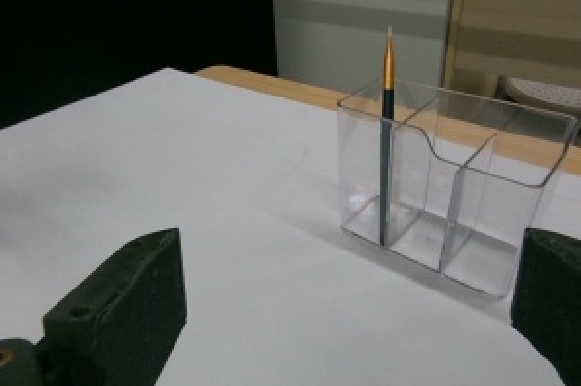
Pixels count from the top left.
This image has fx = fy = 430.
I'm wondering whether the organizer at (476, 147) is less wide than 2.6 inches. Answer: nope
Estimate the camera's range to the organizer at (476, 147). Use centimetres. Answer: 27.4 centimetres
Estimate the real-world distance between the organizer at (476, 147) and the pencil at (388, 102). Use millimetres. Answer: 64 millimetres
